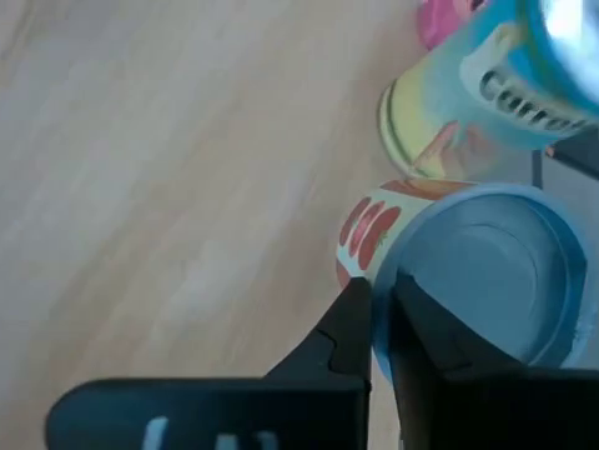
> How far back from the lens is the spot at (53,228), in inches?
around 5.5 inches
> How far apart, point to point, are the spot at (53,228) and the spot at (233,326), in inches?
around 2.7 inches
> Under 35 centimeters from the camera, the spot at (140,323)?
yes
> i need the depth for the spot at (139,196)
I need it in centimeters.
around 15.1 centimeters
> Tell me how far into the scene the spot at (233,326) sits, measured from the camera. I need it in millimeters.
around 155 millimeters
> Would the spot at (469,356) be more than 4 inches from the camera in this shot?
no
